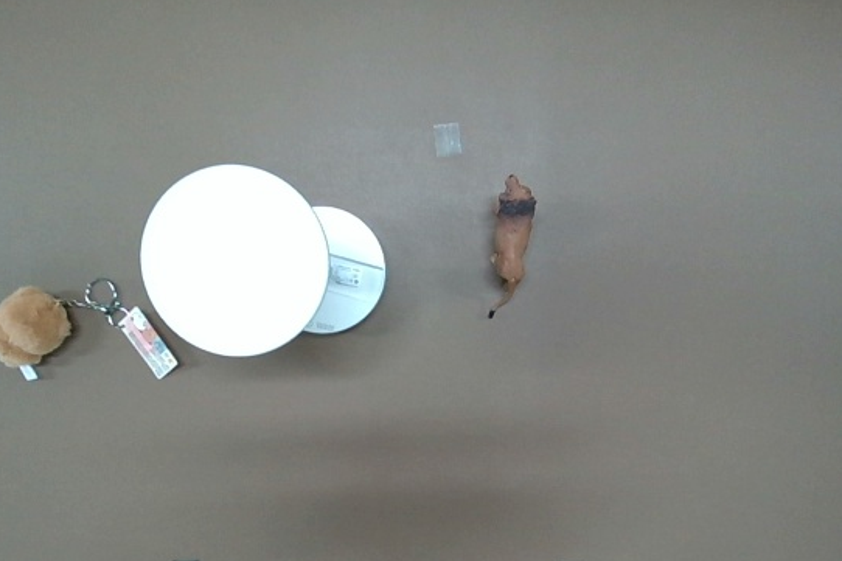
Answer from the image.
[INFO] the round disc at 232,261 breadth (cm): 12
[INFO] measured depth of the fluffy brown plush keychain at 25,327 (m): 0.56
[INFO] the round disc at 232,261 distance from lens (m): 0.37
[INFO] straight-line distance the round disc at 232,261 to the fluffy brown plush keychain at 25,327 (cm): 32
